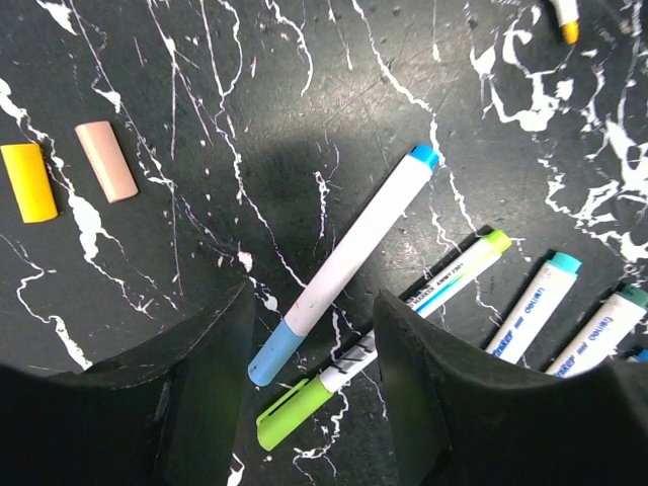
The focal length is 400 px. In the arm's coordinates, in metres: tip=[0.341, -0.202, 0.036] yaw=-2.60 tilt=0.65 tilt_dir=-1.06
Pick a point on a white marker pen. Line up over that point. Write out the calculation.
White marker pen: pixel (554, 278)
Spot straight below the gripper: (311, 279)
Offset right in the image ≈ 0.102 m
Offset up in the image ≈ 0.002 m
Image right, in the arm's axes = (cos(yaw), sin(yaw)) = (cos(-2.60), sin(-2.60)) = (-0.857, -0.516)
Image up, in the arm's axes = (-sin(yaw), cos(yaw)) = (0.516, -0.857)
Move = offset right × image right + offset up × image up = 0.102 × (-0.857, -0.516) + 0.002 × (0.516, -0.857) = (-0.086, -0.054) m
Target = tip + move = (0.341, -0.202) + (-0.086, -0.054) = (0.255, -0.256) m
Distance to move = √((-0.086)² + (-0.054)²) = 0.102 m
Lined up before the move (within 0.02 m)? 0.102 ≥ 0.02, so no
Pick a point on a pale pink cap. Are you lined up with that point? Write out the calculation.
Pale pink cap: pixel (97, 139)
Spot straight below the gripper: (311, 279)
Offset right in the image ≈ -0.082 m
Offset up in the image ≈ 0.058 m
Image right, in the arm's axes = (cos(yaw), sin(yaw)) = (cos(-2.60), sin(-2.60)) = (-0.857, -0.516)
Image up, in the arm's axes = (-sin(yaw), cos(yaw)) = (0.516, -0.857)
Move = offset right × image right + offset up × image up = -0.082 × (-0.857, -0.516) + 0.058 × (0.516, -0.857) = (0.100, -0.007) m
Target = tip + move = (0.341, -0.202) + (0.100, -0.007) = (0.441, -0.209) m
Distance to move = √(0.100² + (-0.007)²) = 0.100 m
Lined up (within 0.02 m)? 0.100 ≥ 0.02, so no
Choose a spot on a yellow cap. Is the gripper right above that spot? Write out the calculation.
Yellow cap: pixel (23, 157)
Spot straight below the gripper: (311, 279)
Offset right in the image ≈ -0.112 m
Offset up in the image ≈ 0.051 m
Image right, in the arm's axes = (cos(yaw), sin(yaw)) = (cos(-2.60), sin(-2.60)) = (-0.857, -0.516)
Image up, in the arm's axes = (-sin(yaw), cos(yaw)) = (0.516, -0.857)
Move = offset right × image right + offset up × image up = -0.112 × (-0.857, -0.516) + 0.051 × (0.516, -0.857) = (0.122, 0.014) m
Target = tip + move = (0.341, -0.202) + (0.122, 0.014) = (0.463, -0.188) m
Distance to move = √(0.122² + 0.014²) = 0.123 m
Lined up (within 0.02 m)? 0.123 ≥ 0.02, so no
